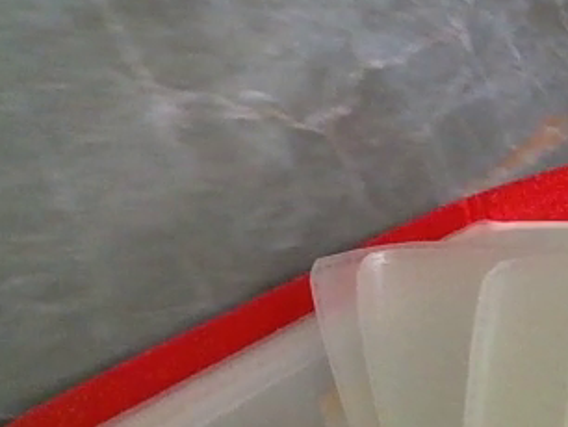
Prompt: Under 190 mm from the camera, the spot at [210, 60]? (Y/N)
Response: Y.

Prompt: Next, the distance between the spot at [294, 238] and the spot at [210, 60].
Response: The distance is about 29 mm.

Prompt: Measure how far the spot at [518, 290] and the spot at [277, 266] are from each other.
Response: Roughly 38 mm in a straight line.

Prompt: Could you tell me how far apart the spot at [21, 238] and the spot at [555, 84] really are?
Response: It's about 111 mm.

